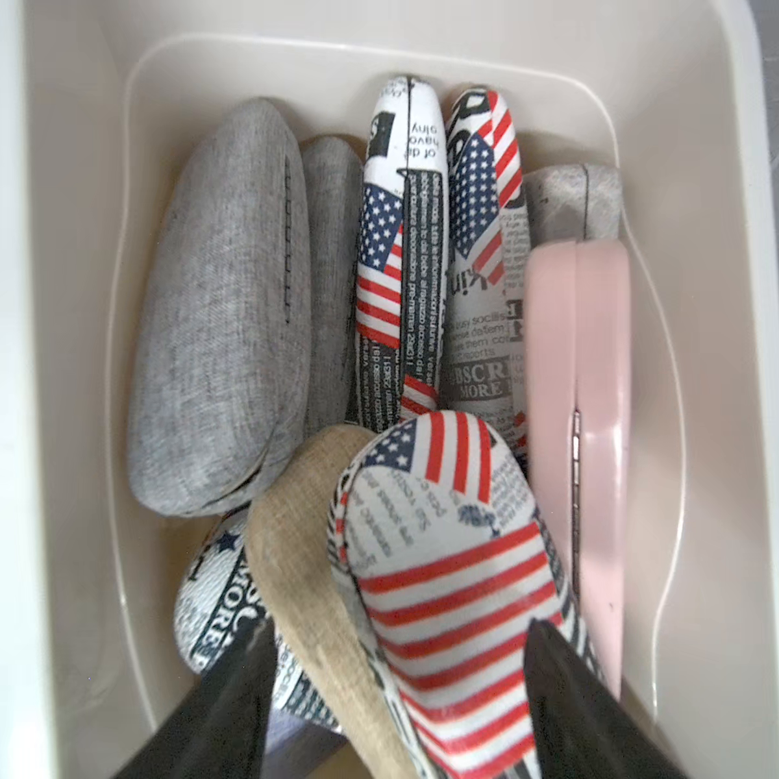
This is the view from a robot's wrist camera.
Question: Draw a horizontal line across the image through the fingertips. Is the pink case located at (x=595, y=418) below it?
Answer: No.

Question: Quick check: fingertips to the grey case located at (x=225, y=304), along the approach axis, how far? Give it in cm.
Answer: 5.5 cm in the pointing direction.

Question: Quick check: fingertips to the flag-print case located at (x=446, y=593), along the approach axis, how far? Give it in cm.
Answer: 1.1 cm in the pointing direction.

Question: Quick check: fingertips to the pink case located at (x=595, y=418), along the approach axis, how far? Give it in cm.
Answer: 4.9 cm in the pointing direction.

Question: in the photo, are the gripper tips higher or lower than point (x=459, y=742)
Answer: In the photo, the gripper tips appear higher than point (x=459, y=742).

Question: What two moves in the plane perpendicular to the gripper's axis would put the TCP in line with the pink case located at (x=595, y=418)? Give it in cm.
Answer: The gripper should go 5.5 cm to the right and 2.3 cm up.

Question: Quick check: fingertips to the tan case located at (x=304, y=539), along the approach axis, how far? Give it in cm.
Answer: 2.9 cm in the pointing direction.

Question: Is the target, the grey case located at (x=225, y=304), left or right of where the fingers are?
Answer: Pretty sure it's left.

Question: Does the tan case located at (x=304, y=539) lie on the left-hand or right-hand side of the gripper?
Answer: From what I can see, left.

